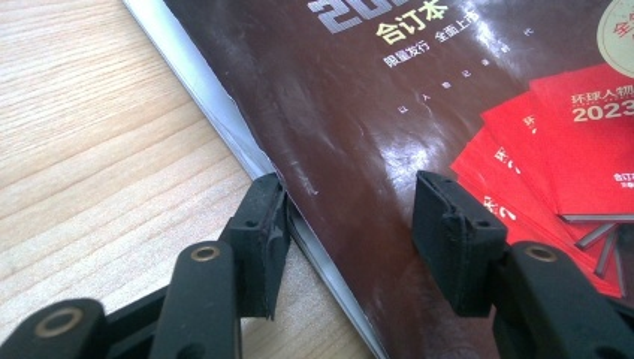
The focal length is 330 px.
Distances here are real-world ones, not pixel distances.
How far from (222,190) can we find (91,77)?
0.077 metres

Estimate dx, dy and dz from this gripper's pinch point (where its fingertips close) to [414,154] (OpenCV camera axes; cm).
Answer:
(2.5, -1.6, 0.1)

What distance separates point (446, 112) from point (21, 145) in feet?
0.526

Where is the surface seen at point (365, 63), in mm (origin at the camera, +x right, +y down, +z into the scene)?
(20, -49, 137)

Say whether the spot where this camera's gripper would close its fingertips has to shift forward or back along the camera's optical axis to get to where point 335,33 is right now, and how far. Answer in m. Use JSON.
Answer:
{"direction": "forward", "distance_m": 0.031}

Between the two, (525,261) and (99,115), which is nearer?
(525,261)

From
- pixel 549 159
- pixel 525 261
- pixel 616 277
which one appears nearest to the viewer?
pixel 525 261

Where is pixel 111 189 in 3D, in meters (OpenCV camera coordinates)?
(-0.073, 0.003, 0.115)

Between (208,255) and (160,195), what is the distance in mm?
61

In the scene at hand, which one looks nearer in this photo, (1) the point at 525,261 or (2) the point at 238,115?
(1) the point at 525,261

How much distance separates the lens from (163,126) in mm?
128

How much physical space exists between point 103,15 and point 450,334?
0.190m

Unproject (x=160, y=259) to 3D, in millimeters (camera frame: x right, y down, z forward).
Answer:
(-52, 26, 106)

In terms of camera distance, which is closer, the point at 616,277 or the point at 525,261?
the point at 525,261

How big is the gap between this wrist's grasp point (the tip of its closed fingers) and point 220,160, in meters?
0.050

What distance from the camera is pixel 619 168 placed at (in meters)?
0.112

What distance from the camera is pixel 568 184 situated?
0.111 m

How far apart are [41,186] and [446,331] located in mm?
139

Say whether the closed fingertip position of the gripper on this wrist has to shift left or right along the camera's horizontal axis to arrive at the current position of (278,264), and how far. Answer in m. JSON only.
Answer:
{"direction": "left", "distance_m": 0.019}

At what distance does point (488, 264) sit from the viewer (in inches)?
2.72

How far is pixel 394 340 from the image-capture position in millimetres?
85

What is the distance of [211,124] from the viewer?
0.127 meters

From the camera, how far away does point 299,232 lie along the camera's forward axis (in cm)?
9.7

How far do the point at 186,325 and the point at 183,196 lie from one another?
76 millimetres

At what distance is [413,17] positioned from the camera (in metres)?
0.160

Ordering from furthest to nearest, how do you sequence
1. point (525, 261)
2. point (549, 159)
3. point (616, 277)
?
1. point (549, 159)
2. point (616, 277)
3. point (525, 261)

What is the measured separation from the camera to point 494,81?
0.143 m
